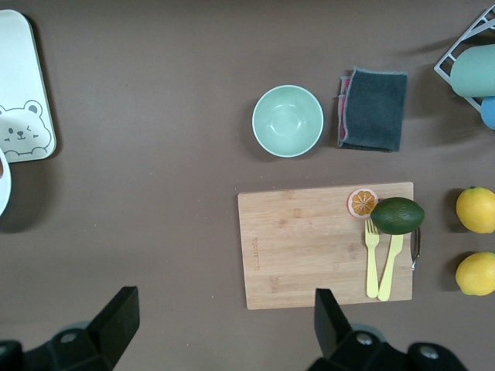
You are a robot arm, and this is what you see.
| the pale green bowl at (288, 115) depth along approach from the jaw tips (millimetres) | 396 |
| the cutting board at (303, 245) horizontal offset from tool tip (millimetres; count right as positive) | 119 |
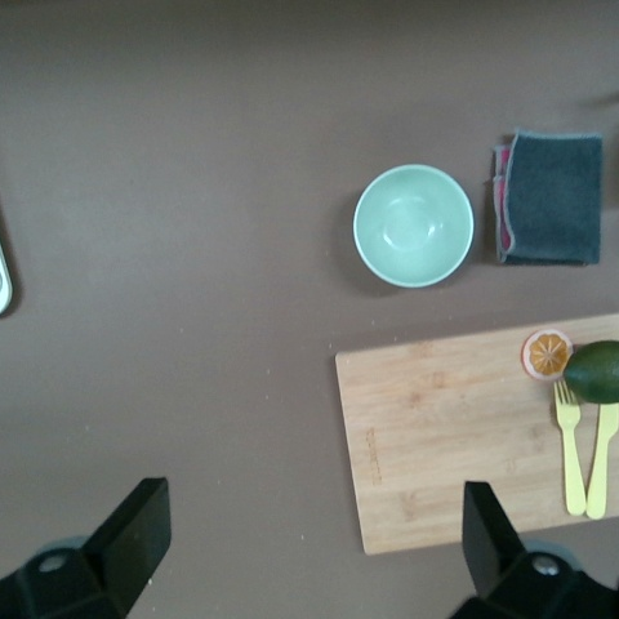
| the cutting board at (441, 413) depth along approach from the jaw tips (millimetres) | 386 |
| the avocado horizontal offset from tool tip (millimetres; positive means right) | 269 |
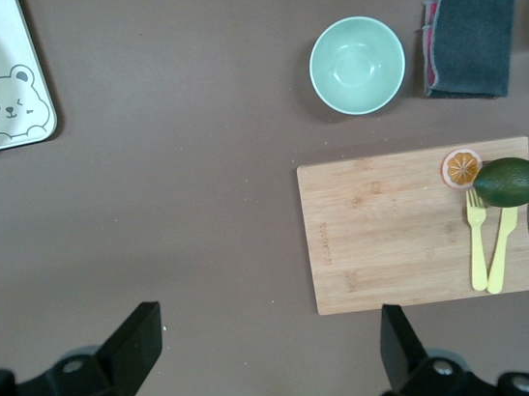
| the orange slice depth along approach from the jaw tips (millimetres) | 370 |
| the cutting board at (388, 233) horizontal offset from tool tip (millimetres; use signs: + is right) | 147 |
